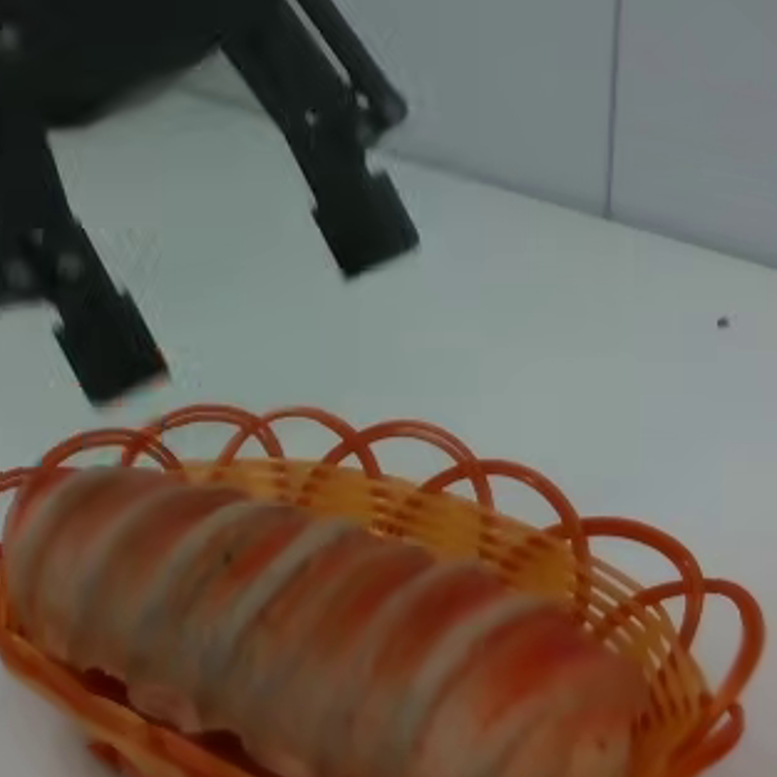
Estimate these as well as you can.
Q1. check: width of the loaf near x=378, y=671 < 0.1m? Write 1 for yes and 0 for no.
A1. 1

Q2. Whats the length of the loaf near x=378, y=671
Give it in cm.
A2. About 13.1cm.

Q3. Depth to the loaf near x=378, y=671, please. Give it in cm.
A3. The camera is 27.1cm from the loaf near x=378, y=671.

